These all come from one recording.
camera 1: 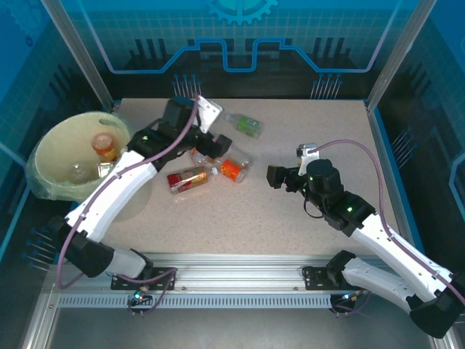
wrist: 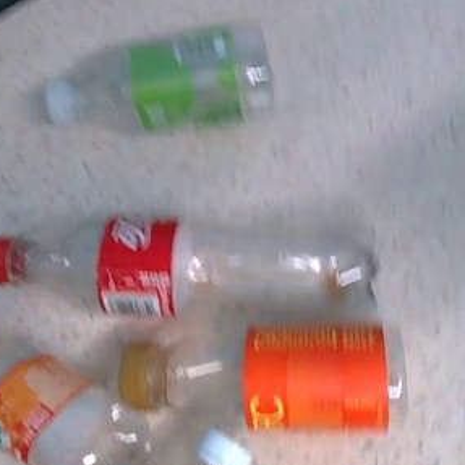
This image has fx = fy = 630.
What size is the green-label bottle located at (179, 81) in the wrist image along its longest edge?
166 millimetres.
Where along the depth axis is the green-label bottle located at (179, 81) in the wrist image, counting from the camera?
425 millimetres.
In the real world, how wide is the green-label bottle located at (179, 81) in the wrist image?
65 millimetres.
